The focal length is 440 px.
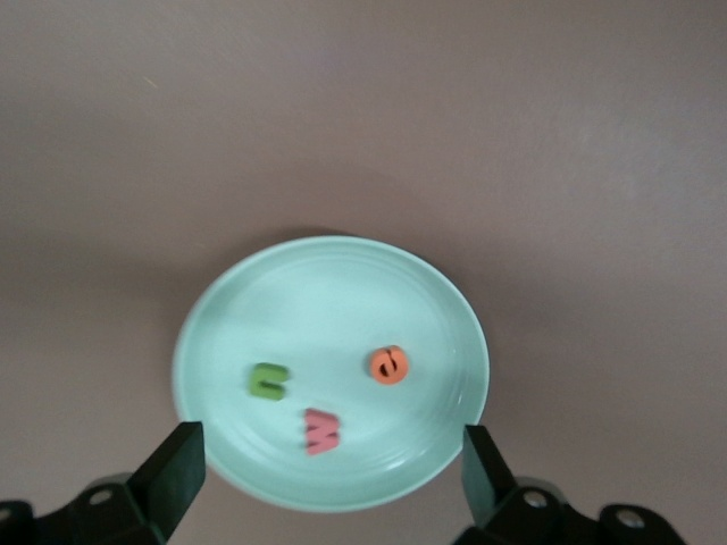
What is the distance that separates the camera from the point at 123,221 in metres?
0.267

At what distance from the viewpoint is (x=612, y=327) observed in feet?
1.017

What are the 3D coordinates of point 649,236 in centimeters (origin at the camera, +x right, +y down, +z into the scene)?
(18.9, -2.5, 29.2)

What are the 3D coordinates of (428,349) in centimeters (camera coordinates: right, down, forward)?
(4.2, 5.1, 29.9)

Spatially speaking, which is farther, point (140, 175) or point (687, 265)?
point (687, 265)

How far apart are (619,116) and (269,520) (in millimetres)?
378

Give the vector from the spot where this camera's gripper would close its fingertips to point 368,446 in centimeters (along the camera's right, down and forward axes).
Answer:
(1.3, 6.6, 15.7)

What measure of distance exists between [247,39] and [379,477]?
30.0 cm

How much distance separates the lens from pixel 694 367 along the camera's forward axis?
1.065 ft

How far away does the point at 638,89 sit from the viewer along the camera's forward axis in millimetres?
263

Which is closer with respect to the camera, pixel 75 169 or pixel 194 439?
pixel 194 439

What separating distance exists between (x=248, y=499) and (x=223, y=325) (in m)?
0.151

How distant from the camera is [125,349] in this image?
0.292 metres

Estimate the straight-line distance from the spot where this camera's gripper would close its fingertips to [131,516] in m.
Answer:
0.077

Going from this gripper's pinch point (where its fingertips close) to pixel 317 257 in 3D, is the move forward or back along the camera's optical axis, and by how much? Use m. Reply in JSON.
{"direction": "forward", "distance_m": 0.105}

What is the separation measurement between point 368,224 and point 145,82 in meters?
0.150

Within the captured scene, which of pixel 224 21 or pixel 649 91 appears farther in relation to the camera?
pixel 649 91

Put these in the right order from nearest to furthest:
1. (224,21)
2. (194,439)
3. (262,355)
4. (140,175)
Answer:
(194,439) → (224,21) → (140,175) → (262,355)

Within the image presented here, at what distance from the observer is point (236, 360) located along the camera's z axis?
0.956 feet

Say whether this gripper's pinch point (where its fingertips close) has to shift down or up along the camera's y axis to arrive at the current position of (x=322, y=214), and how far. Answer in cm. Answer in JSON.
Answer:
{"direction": "up", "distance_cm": 9.7}

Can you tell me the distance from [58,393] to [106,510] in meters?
0.250

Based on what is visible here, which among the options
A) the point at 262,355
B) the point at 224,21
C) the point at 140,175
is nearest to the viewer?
the point at 224,21

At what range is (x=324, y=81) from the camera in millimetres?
250

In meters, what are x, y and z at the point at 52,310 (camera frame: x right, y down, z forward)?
(-0.202, 0.023, 0.280)

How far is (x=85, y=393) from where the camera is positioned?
0.299m

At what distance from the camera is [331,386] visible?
0.305m

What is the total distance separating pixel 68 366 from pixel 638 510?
32.6cm
